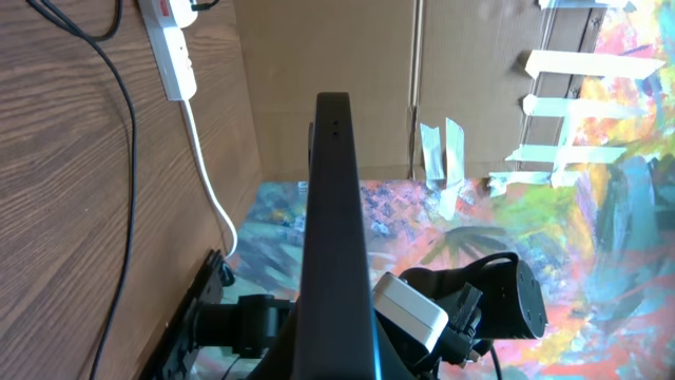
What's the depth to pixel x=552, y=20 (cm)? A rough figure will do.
80 centimeters.
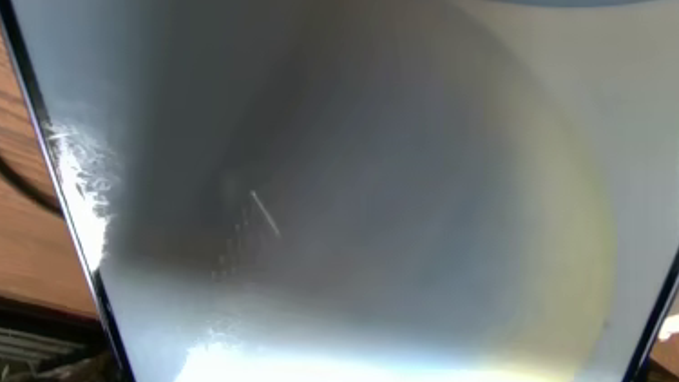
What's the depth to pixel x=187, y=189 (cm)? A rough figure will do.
7 centimeters.
